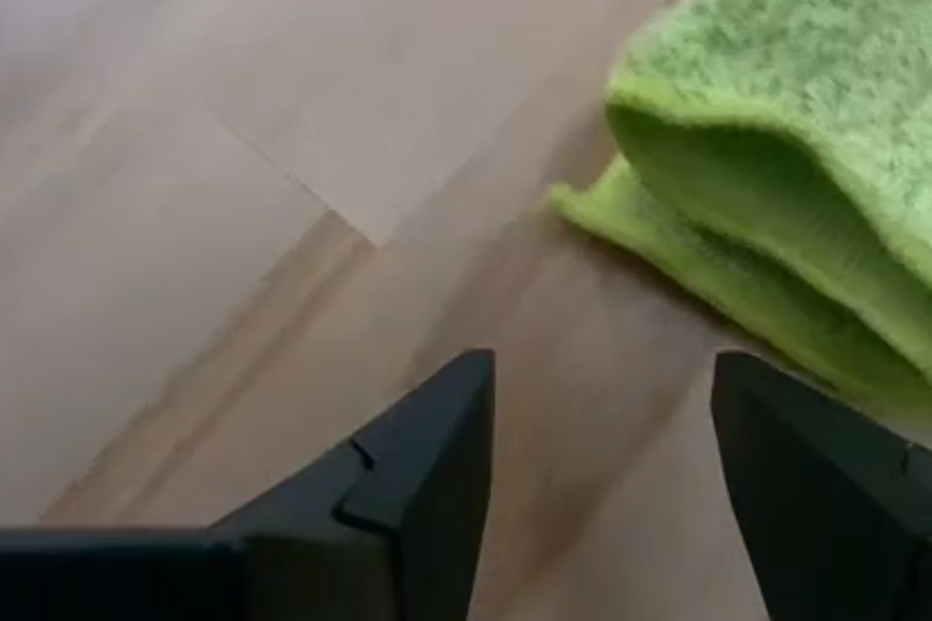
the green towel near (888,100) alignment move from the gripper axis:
Right: 0.042 m, up: 0.040 m.
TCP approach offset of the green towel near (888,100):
0.019 m.
